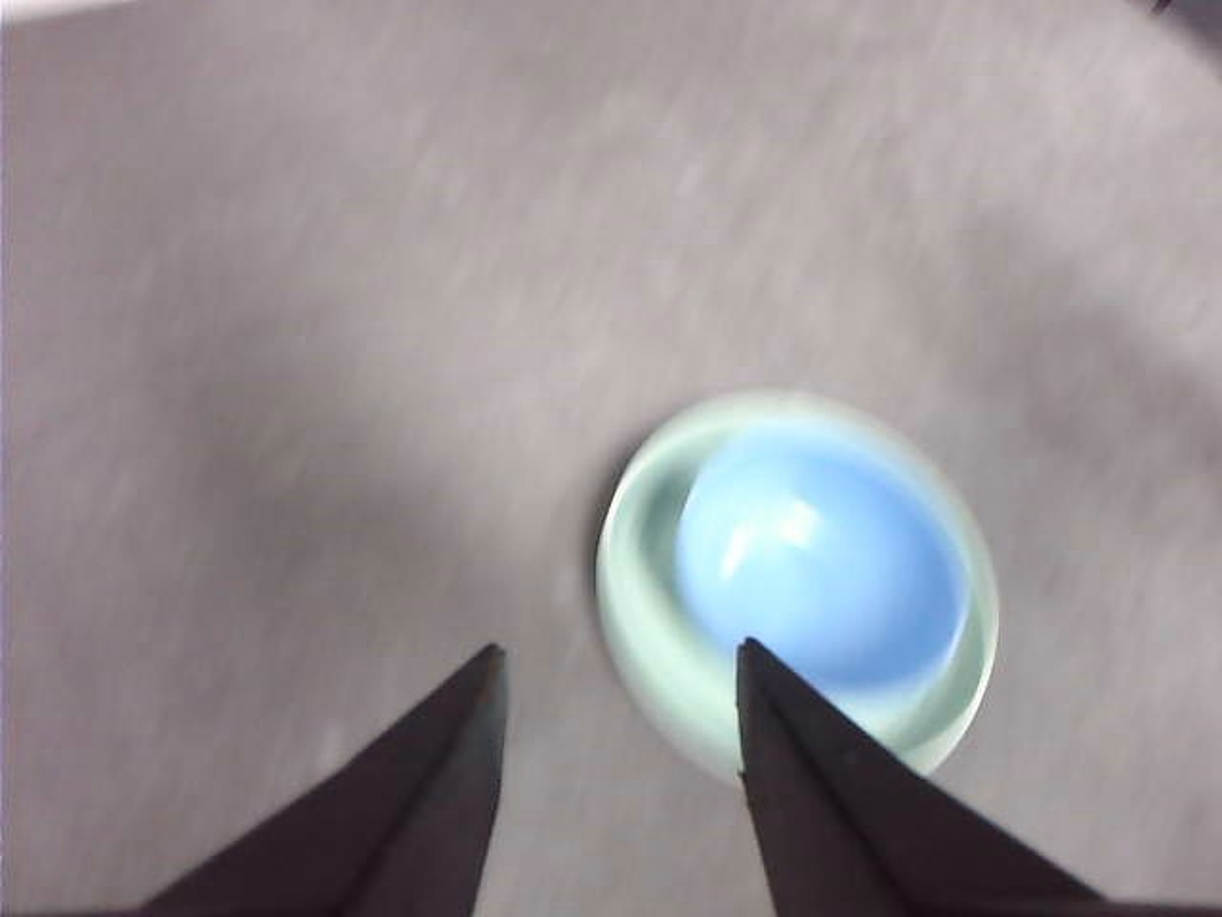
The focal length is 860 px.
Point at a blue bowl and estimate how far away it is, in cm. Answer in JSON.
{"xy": [816, 553], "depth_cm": 44.8}
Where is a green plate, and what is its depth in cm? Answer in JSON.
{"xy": [680, 679], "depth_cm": 40.1}
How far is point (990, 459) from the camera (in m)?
0.51
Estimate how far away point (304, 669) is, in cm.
38.0
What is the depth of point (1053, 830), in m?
0.41
